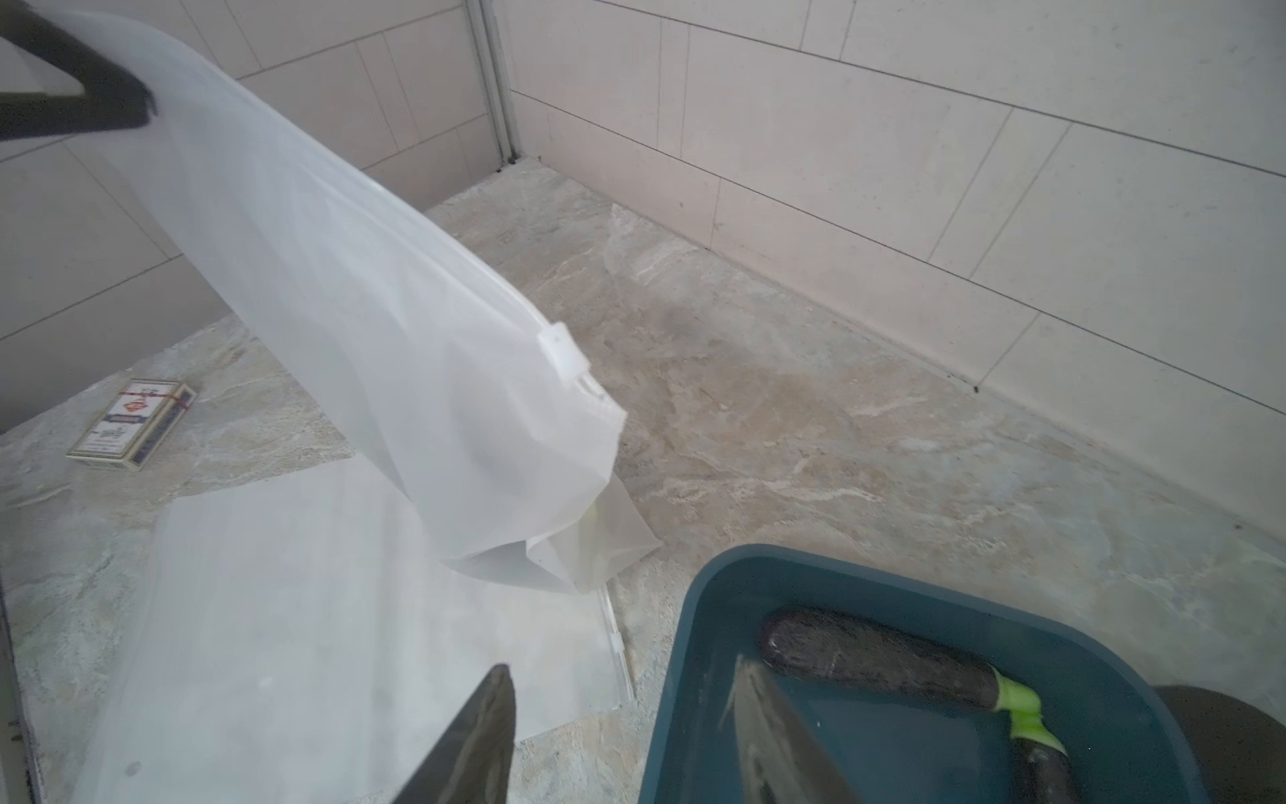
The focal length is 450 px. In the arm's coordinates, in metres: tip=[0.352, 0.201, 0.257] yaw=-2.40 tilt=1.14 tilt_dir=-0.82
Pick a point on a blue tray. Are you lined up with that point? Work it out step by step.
Blue tray: pixel (897, 758)
Where the gripper would land, going straight down: (636, 770)
Offset right in the image ≈ 0.161 m
Offset up in the image ≈ 0.006 m
Image right, in the arm's axes = (cos(yaw), sin(yaw)) = (cos(-2.40), sin(-2.40)) = (-0.737, -0.675)
Image up, in the arm's axes = (-sin(yaw), cos(yaw)) = (0.675, -0.737)
Move = offset right × image right + offset up × image up = 0.161 × (-0.737, -0.675) + 0.006 × (0.675, -0.737) = (-0.115, -0.113) m
New position = tip + move = (0.352, 0.201) + (-0.115, -0.113) = (0.237, 0.088) m
Length of the move = √((-0.115)² + (-0.113)²) = 0.161 m
Lined up (within 0.02 m)? 0.161 ≥ 0.02, so no
